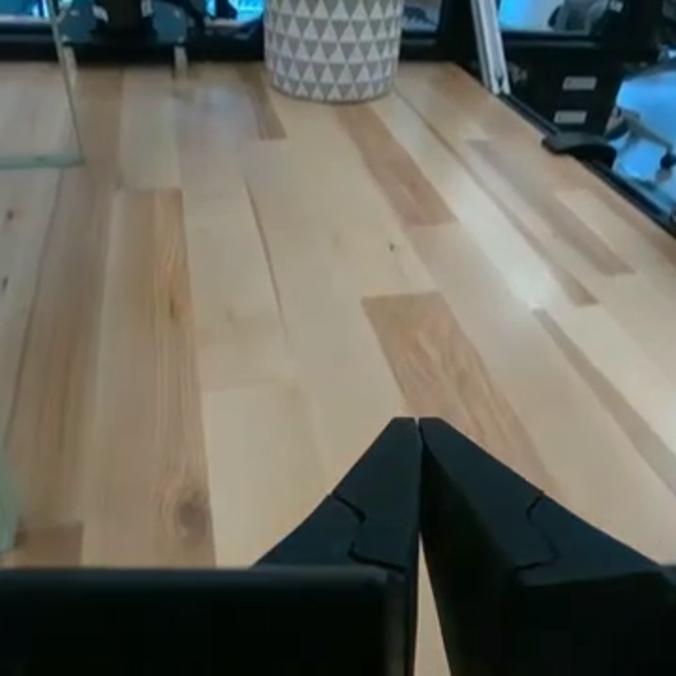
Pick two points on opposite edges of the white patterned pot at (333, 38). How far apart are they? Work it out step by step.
True span ≈ 12.5 cm
Edge pixels: (265, 50), (397, 50)
Apparent span = 397 − 265 = 132 px
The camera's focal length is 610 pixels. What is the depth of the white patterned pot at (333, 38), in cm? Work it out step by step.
Depth = focal length × true span / apparent span = 610 × 12.5 / 132 = 57.8 cm
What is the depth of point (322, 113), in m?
0.555
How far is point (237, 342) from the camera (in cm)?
29.8
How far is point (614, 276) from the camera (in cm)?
37.2
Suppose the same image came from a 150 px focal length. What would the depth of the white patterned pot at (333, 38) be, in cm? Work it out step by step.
Depth = focal length × true span / apparent span = 150 × 12.5 / 132 = 14.2 cm
